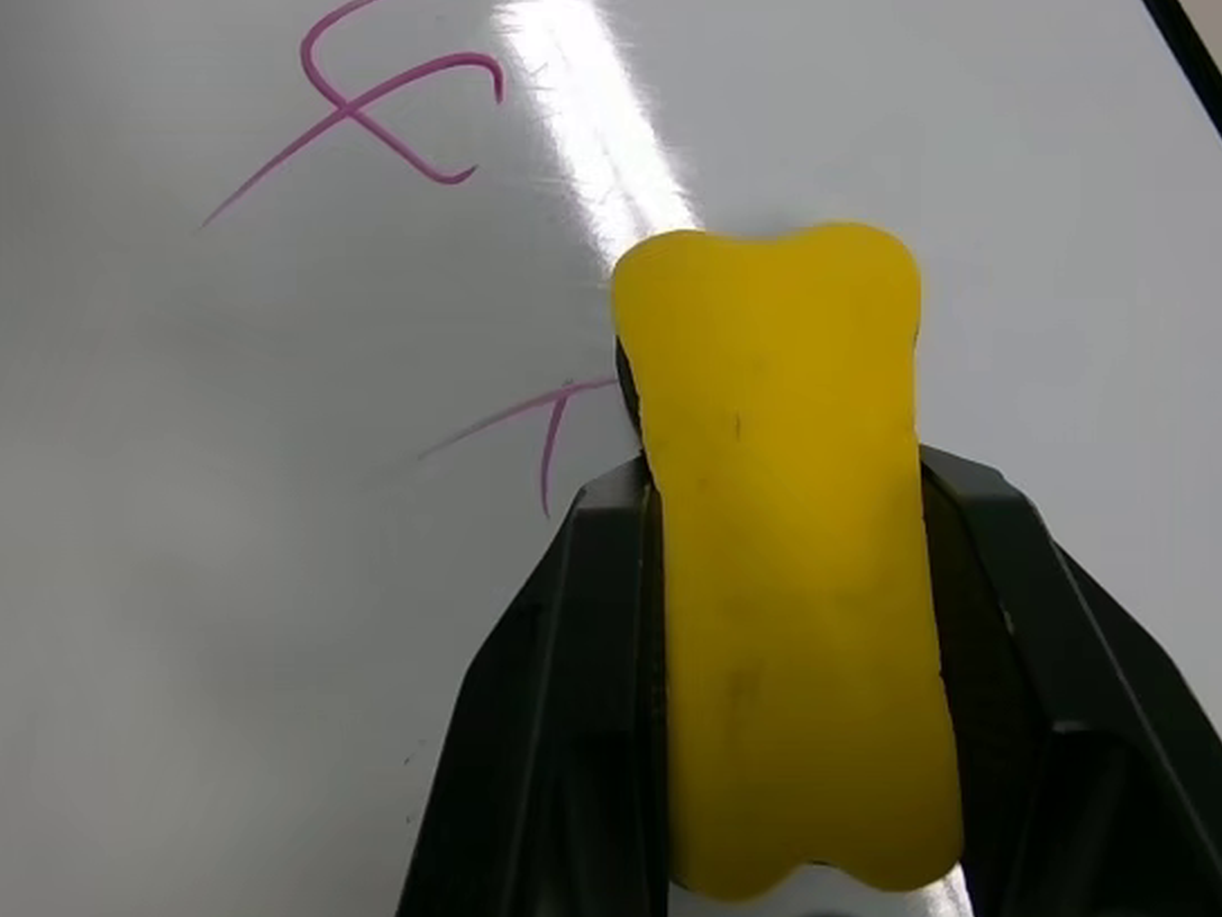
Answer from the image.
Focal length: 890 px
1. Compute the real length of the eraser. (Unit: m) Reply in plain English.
Along its longest axis, the eraser measures 0.059 m.
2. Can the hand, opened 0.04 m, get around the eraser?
yes
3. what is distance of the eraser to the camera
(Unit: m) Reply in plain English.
The z-distance from the camera to the eraser is 0.080 m.
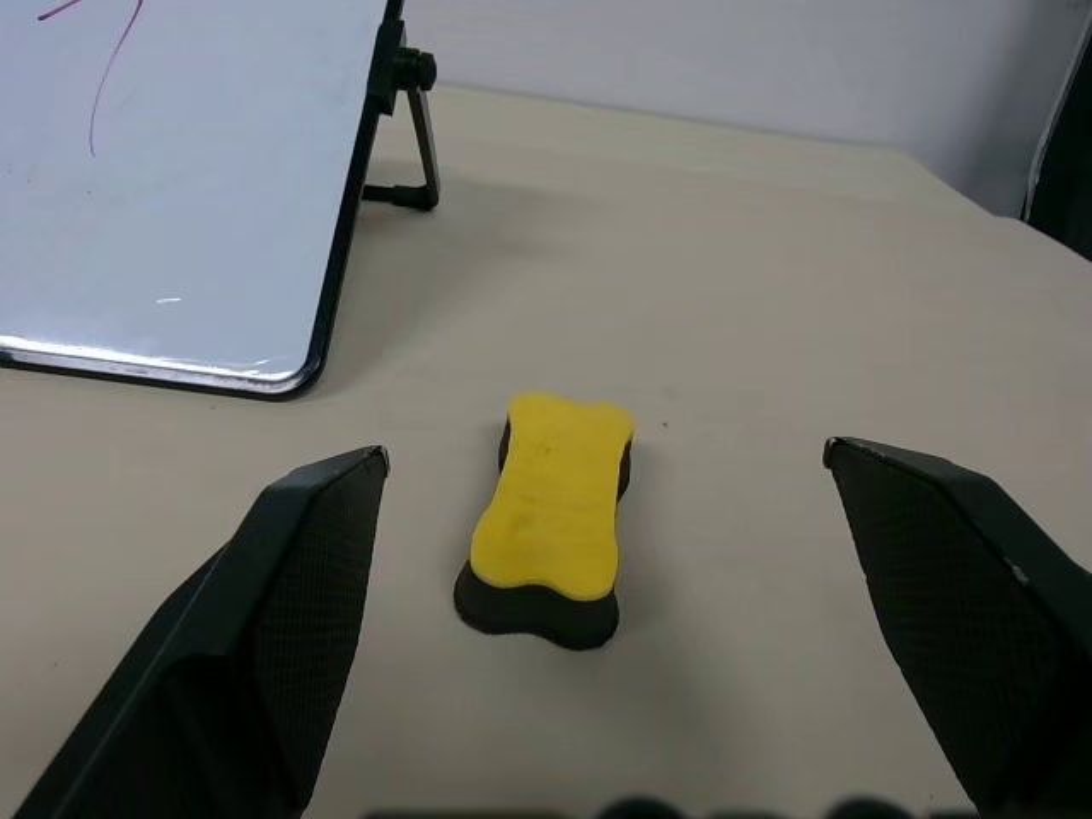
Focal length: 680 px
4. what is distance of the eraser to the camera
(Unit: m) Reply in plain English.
The z-distance from the camera to the eraser is 0.176 m.
